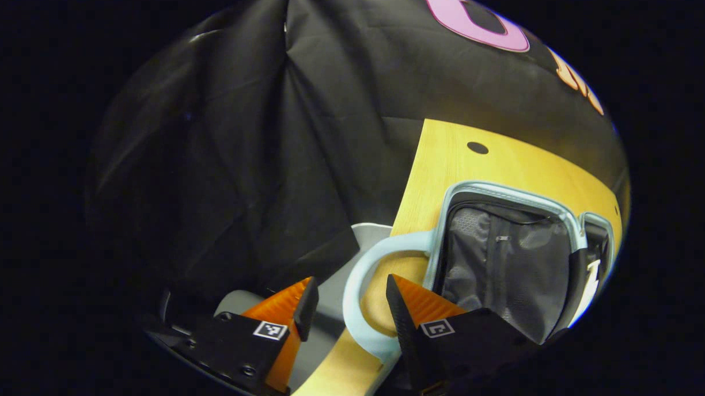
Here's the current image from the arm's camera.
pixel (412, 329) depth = 63 millimetres
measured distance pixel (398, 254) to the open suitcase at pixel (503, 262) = 129 millimetres
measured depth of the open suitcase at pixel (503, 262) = 140 millimetres
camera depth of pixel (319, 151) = 567 millimetres
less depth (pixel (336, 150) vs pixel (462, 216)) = pixel (462, 216)
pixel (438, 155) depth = 350 millimetres
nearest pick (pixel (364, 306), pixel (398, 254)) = pixel (364, 306)
